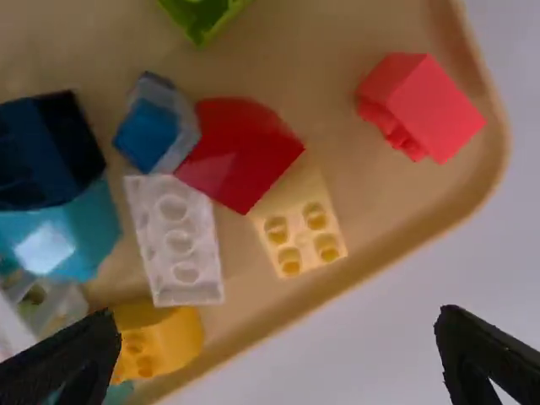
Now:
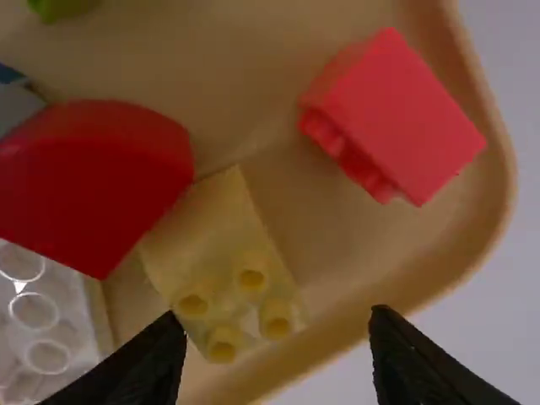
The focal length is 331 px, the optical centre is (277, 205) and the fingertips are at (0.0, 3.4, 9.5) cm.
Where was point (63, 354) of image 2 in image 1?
[196, 271]
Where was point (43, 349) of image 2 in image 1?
[183, 268]
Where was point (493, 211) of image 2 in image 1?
[492, 168]
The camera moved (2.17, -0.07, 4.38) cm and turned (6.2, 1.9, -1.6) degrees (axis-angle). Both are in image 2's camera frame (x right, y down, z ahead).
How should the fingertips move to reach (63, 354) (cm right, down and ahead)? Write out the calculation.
In image 1: (196, 271)
Lens distortion: small
With the camera's turn undone = (196, 271) rotated by (-6.2, -1.9, 1.6) degrees = (179, 307)
Shift in x = 179 - 63 = 116 px
Pixels from centre = 179 - 277 = -98 px
Depth = (focal length * move right - pixels from centre * move ahead) / shift = (331 * 2.17 - (-98) * 4.38) / 116 = (718.27 - (-429.24)) / 116 = 1147.51 / 116 = 9.9 cm
Right of the camera = (x - centre x) * depth / focal length = (63 - 277) * 9.9 / 331 = -6.4 cm
Down from the camera = (y - centre y) * depth / focal length = (354 - 205) * 9.9 / 331 = 4.5 cm
From the fingertips = (right, down, depth) - fingertips = (-6.4, 4.5, 9.9) - (0.0, 3.4, 9.5) = (-6.4, 1.1, 0.4) cm
If I closed now, would that point be between the fingertips? no
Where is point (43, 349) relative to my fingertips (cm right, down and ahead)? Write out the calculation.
In image 1: (183, 268)
Lens distortion: small
With the camera's turn undone = (183, 268) rotated by (-6.2, -1.9, 1.6) degrees = (166, 304)
Shift in x = 166 - 43 = 123 px
Pixels from centre = 166 - 277 = -111 px
Depth = (focal length * move right - pixels from centre * move ahead) / shift = (331 * 2.17 - (-111) * 4.38) / 123 = (718.27 - (-486.18)) / 123 = 1204.45 / 123 = 9.8 cm
Right of the camera = (x - centre x) * depth / focal length = (43 - 277) * 9.8 / 331 = -6.9 cm
Down from the camera = (y - centre y) * depth / focal length = (349 - 205) * 9.8 / 331 = 4.3 cm
From the fingertips = (right, down, depth) - fingertips = (-6.9, 4.3, 9.8) - (0.0, 3.4, 9.5) = (-6.9, 0.9, 0.3) cm
If I closed now, would that point be between the fingertips? no
